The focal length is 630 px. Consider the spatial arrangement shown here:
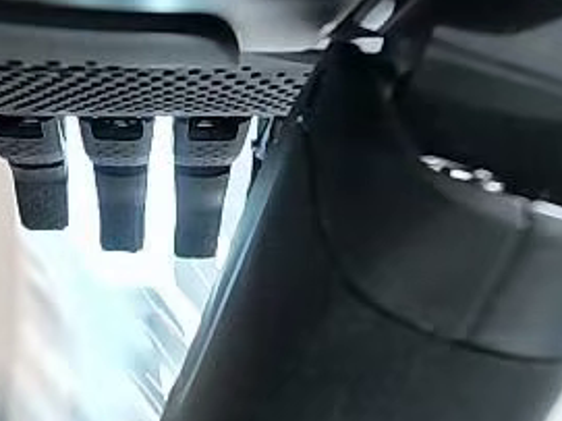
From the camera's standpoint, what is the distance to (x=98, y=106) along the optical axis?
0.305ft

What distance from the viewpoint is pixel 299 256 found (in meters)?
0.064

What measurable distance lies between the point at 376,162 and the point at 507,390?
26 millimetres

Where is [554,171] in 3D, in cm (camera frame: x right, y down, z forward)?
(2.5, -0.4, 6.4)

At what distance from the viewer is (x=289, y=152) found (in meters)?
0.066

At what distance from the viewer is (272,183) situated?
2.65 inches

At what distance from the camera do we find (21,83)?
0.269ft

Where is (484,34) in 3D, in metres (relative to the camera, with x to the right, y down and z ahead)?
(0.017, -0.015, 0.059)

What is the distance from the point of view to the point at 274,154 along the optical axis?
0.069 metres

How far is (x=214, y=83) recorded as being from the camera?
8.3 centimetres

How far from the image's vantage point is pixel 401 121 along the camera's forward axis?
62 mm

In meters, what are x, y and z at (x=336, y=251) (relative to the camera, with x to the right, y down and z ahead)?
(0.005, 0.004, 0.062)

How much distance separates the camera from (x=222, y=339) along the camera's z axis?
0.234ft
